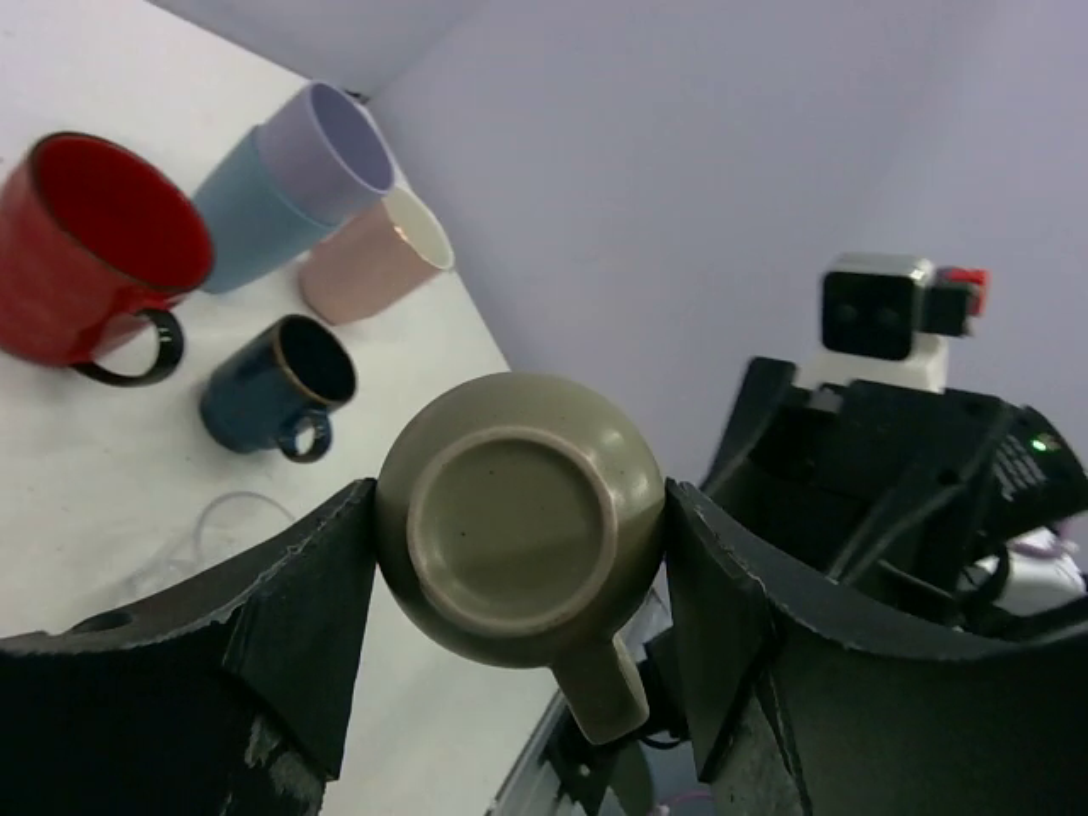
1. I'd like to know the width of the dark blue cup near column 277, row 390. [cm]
7.0 centimetres or so.
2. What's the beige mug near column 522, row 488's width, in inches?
2.2 inches or so.
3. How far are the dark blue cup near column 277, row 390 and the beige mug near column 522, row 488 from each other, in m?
~0.296 metres
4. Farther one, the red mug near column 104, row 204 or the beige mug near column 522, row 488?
Looks like the red mug.
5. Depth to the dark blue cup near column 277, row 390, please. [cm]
37.5 centimetres or so.
